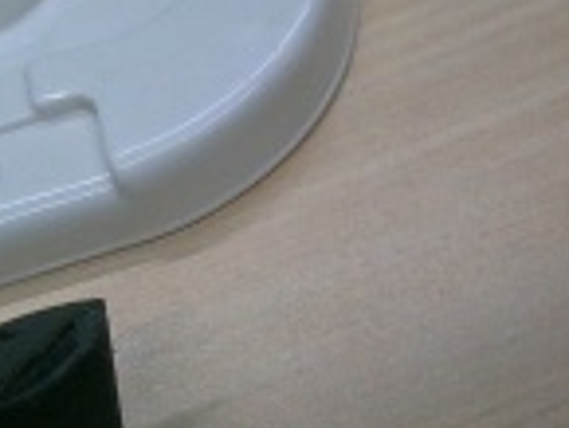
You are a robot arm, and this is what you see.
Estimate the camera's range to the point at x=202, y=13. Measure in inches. about 4.8in
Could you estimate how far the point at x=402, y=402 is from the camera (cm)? about 10.2cm
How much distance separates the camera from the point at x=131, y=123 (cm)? about 11.5cm
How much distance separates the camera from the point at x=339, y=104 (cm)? about 12.6cm
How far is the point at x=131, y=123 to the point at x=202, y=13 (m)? about 0.020m
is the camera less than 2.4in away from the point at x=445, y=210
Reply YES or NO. NO
